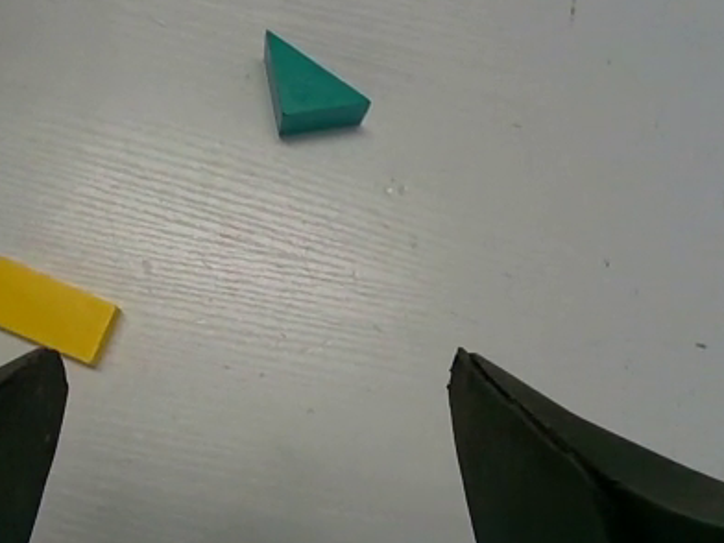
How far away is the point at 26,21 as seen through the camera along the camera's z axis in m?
0.287

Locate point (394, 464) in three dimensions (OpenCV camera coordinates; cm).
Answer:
(1.2, 7.5, 28.3)

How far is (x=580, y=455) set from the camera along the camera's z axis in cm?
9.5

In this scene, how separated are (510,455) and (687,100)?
265 mm

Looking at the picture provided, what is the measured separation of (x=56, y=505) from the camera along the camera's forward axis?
0.851ft

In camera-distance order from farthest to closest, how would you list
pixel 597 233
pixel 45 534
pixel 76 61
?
pixel 597 233 → pixel 76 61 → pixel 45 534

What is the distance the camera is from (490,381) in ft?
0.424

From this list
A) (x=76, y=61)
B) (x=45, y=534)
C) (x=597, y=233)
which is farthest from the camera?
(x=597, y=233)

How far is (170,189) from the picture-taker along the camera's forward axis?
11.25 inches

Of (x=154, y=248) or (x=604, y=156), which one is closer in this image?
(x=154, y=248)

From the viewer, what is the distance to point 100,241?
278 mm

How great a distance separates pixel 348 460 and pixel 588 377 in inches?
4.07

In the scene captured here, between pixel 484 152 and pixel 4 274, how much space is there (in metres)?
0.198

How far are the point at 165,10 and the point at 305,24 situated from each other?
0.059 metres

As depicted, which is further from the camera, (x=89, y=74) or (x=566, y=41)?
(x=566, y=41)

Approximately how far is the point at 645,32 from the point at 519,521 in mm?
281

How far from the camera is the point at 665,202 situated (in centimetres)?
32.0

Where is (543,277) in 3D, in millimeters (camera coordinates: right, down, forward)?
(74, 3, 305)

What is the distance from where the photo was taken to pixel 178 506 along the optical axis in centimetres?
26.7

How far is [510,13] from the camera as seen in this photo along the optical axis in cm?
32.3

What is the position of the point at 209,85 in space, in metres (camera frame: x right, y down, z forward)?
(-0.063, -0.076, 0.295)

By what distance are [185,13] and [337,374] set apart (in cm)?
16.2

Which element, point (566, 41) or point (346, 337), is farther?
point (566, 41)
